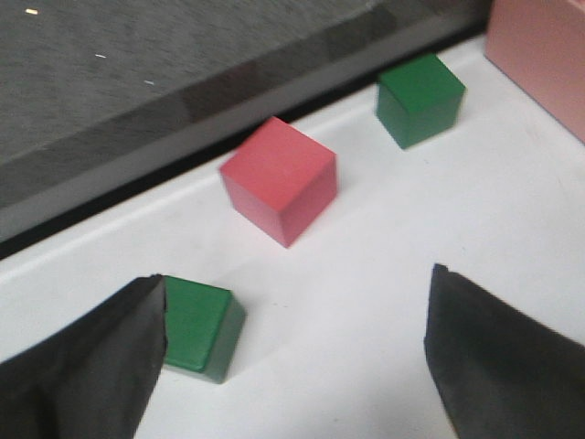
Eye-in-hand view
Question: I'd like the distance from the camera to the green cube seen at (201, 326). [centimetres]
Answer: 26.5 centimeters.

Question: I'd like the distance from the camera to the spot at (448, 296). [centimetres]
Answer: 10.0 centimeters.

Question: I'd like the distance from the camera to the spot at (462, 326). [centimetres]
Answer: 9.5 centimeters.

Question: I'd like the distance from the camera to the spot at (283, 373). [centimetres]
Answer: 29.5 centimeters.

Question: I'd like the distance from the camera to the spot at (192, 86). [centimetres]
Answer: 30.7 centimeters.

